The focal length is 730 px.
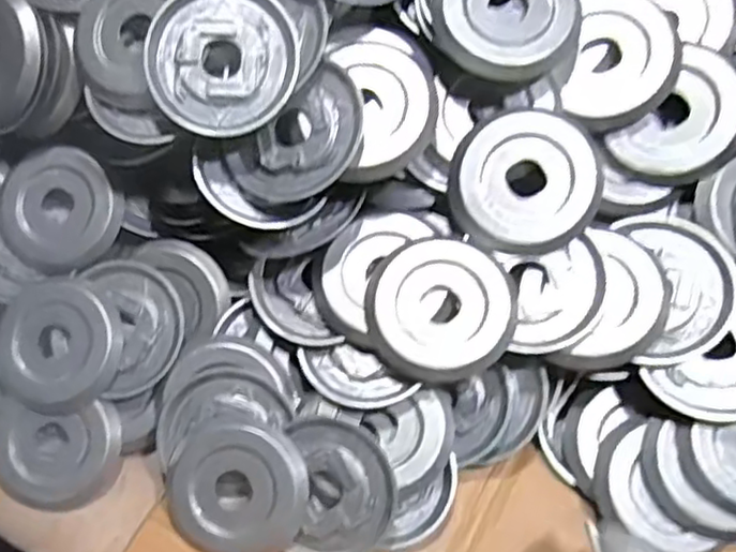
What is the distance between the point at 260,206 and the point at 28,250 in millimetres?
162

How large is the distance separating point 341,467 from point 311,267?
121 millimetres

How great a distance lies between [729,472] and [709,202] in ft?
0.507

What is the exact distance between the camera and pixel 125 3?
44.4 cm

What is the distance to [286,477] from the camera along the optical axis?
1.359 feet

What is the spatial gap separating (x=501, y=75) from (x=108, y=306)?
0.902ft

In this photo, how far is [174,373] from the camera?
440 mm

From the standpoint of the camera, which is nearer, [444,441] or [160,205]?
[444,441]

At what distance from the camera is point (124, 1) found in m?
0.444

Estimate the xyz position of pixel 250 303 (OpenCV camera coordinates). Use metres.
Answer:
(-0.077, 0.018, 0.464)

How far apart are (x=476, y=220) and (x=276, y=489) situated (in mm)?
195

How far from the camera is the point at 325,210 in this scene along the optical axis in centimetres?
44.4

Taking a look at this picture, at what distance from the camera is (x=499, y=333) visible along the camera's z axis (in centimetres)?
42.6

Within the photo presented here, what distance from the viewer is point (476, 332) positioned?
1.400ft

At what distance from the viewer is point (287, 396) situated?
44.2 cm

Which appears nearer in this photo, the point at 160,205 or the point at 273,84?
the point at 273,84

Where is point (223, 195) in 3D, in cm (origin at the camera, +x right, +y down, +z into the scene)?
(-8.8, -4.8, 43.7)

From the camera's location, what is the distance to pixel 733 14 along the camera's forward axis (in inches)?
18.88

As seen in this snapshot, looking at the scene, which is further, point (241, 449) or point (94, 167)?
point (94, 167)

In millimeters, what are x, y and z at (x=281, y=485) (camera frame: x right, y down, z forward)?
(-51, 121, 413)

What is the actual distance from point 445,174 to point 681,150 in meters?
0.136
